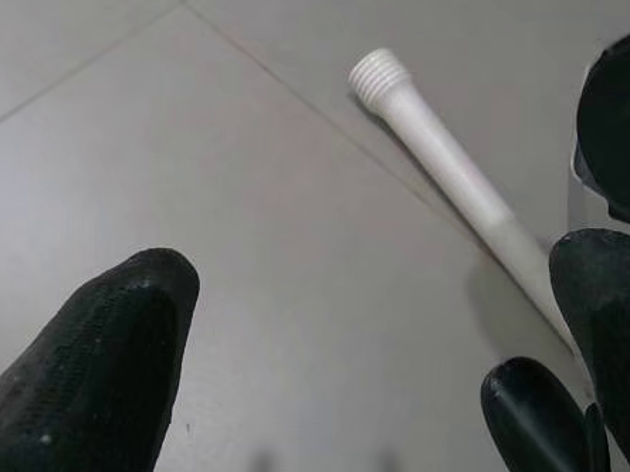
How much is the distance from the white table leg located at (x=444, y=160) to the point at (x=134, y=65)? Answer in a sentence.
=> The segment joining the white table leg located at (x=444, y=160) and the point at (x=134, y=65) has a length of 32.8 cm.
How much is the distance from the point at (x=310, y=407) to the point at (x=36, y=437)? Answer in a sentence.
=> The segment joining the point at (x=310, y=407) and the point at (x=36, y=437) has a length of 46.4 cm.
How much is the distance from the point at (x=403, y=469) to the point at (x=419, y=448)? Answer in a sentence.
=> The segment joining the point at (x=403, y=469) and the point at (x=419, y=448) has a length of 2.2 cm.
